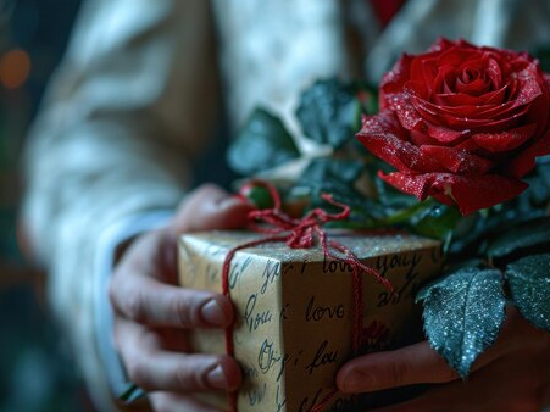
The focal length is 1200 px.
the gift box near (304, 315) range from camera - 19 inches.
